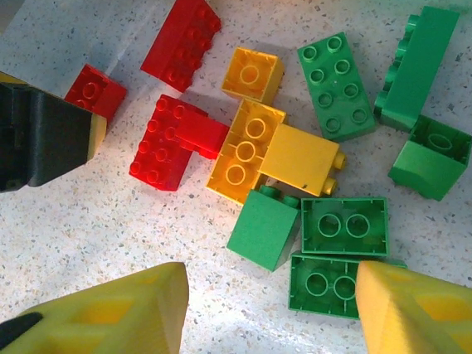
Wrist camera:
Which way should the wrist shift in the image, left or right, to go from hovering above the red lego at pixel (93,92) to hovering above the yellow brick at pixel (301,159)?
right
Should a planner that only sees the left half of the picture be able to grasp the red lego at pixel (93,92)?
yes
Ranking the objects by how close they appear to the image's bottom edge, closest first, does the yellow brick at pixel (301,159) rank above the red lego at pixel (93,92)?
yes
